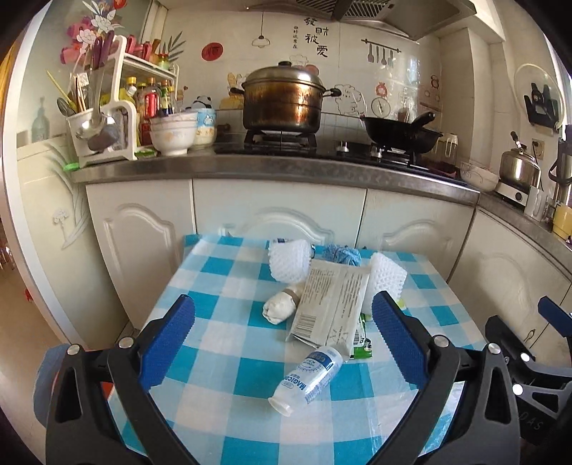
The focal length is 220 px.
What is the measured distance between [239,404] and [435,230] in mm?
633

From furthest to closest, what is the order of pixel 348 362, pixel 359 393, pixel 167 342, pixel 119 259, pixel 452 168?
pixel 452 168, pixel 119 259, pixel 348 362, pixel 359 393, pixel 167 342

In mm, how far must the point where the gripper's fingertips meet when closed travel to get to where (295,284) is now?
220

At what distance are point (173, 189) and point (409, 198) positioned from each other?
590 millimetres

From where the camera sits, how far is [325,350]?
225 millimetres

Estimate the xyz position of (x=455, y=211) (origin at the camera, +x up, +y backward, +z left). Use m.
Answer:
(0.067, -0.499, -0.511)

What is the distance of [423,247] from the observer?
1.809 feet

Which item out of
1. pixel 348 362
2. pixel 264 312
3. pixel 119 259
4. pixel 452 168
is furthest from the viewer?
pixel 452 168

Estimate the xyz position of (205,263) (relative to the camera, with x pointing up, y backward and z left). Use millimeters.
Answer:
(-61, -423, 157)

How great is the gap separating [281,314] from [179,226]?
37.2cm

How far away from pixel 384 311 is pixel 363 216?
0.447 m

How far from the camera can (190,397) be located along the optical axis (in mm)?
181

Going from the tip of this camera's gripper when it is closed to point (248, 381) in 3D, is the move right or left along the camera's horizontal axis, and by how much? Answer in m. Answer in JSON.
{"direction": "left", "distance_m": 0.040}

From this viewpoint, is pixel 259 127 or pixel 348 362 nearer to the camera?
pixel 348 362

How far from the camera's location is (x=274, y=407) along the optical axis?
17.7 cm

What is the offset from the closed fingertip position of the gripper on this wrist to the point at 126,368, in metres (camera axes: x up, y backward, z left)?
(-0.011, 0.081, 0.053)

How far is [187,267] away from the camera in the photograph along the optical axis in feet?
1.319

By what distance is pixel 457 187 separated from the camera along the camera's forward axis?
44.2cm

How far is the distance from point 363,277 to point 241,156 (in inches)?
12.87

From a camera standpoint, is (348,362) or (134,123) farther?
(134,123)

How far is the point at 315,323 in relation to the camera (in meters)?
0.273

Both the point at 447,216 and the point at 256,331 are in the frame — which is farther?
the point at 447,216

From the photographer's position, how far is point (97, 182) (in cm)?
45.7

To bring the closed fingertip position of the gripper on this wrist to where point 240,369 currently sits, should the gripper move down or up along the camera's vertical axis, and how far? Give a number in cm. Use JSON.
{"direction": "down", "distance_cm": 13.3}

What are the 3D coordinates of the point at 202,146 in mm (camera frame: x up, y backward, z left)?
(269, -603, 246)

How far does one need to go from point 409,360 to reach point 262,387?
0.207 meters

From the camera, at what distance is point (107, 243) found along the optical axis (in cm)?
54.6
